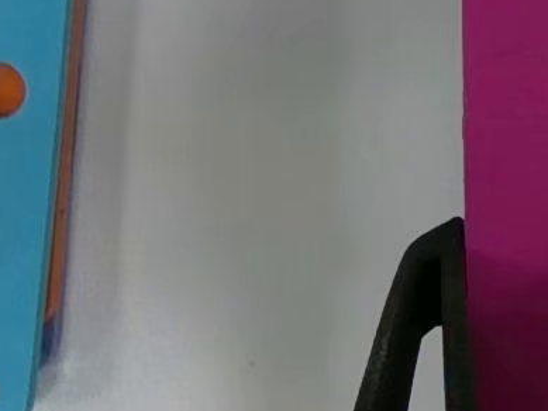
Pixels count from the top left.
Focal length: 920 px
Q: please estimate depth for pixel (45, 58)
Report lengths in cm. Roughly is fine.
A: Depth: 17 cm.
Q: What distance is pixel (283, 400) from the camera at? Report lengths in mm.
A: I'd say 172 mm.
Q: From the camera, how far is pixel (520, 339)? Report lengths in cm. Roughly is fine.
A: Its depth is about 12 cm.
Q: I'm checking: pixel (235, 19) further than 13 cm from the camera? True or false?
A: True.
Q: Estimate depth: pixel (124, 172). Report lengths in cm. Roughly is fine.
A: The depth is 18 cm.
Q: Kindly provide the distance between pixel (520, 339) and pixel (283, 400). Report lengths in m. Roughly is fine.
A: Approximately 0.07 m.
